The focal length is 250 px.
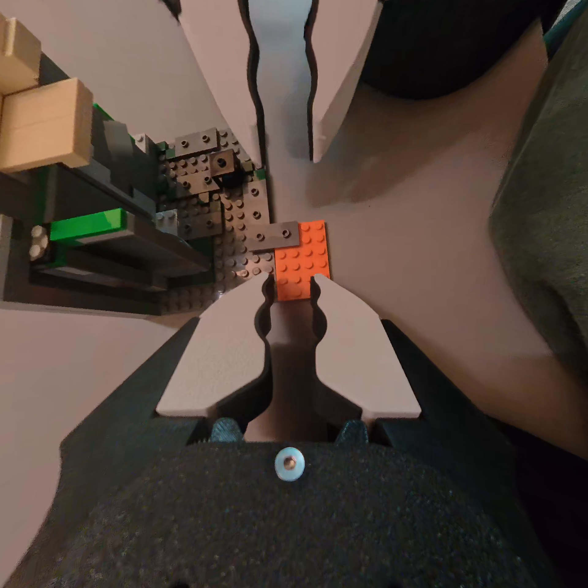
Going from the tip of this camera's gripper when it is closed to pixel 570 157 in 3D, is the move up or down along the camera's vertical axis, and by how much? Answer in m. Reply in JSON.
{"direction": "up", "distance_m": 0.045}

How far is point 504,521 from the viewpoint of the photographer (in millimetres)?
45

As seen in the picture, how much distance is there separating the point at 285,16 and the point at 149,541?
294 mm

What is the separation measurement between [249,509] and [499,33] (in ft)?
0.798

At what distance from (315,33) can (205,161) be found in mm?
111

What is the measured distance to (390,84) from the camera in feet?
0.517

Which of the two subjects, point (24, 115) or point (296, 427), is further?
point (296, 427)

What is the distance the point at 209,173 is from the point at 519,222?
7.15 inches

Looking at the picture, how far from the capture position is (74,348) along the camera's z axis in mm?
174

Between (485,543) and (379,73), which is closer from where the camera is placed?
(485,543)

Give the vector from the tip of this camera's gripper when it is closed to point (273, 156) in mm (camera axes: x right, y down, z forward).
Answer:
(-13, -86, 28)

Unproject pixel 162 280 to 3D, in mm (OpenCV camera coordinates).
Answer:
(-85, -8, 160)

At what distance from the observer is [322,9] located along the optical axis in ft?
0.287

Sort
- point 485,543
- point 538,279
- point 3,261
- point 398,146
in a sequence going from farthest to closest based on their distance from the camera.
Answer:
point 398,146, point 538,279, point 3,261, point 485,543

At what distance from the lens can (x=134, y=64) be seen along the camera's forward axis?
0.688 feet

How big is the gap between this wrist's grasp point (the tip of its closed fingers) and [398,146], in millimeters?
109

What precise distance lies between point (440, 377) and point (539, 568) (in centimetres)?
3.8

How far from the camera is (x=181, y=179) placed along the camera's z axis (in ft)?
0.574

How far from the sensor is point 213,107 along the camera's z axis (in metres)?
0.187

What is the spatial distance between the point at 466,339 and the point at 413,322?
2.7cm

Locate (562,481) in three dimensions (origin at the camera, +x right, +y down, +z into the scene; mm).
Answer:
(110, 77, 101)

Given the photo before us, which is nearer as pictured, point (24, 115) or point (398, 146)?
point (24, 115)

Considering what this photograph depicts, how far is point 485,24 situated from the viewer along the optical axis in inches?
5.46

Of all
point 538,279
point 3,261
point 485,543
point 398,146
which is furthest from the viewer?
point 398,146

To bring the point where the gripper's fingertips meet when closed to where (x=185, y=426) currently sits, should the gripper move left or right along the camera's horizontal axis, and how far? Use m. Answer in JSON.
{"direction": "left", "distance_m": 0.024}

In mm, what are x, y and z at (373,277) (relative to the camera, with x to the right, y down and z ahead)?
(47, -10, 146)

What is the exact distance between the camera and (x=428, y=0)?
14.6 centimetres
